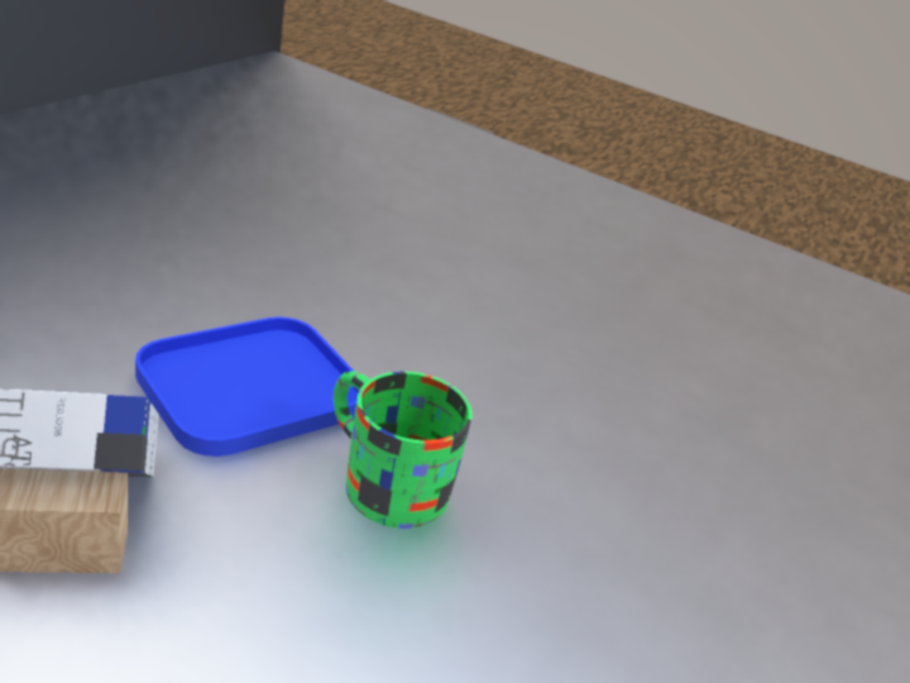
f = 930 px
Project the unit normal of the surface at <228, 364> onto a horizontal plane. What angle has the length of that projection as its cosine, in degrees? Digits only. 90
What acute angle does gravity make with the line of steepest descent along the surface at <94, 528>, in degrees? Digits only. 0
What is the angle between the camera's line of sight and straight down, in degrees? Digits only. 58
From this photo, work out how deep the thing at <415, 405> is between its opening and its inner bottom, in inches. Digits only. 2.7
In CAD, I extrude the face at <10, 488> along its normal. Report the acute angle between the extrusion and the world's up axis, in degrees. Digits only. 0
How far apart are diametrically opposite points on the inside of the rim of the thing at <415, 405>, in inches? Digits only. 2.7
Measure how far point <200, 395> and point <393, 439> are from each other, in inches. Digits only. 7.1
